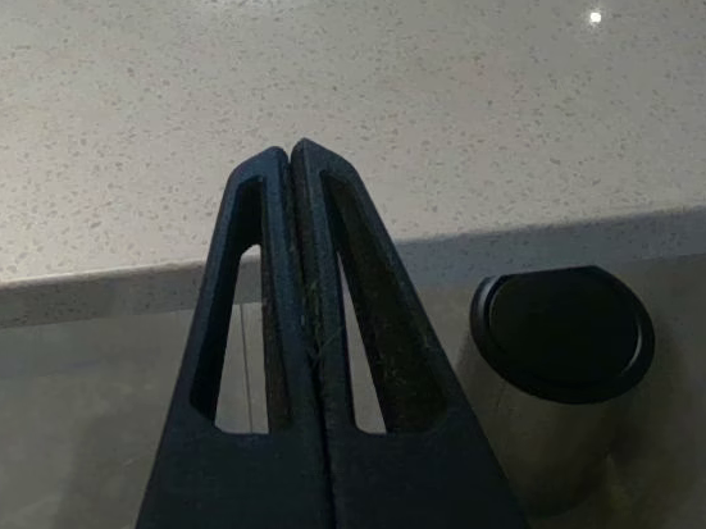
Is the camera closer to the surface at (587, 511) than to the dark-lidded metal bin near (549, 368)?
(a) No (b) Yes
(a)
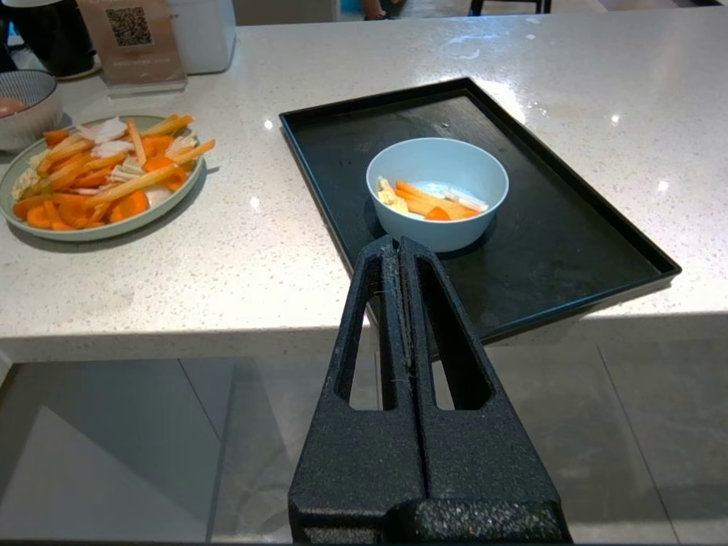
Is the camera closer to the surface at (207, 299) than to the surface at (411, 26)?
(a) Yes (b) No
(a)
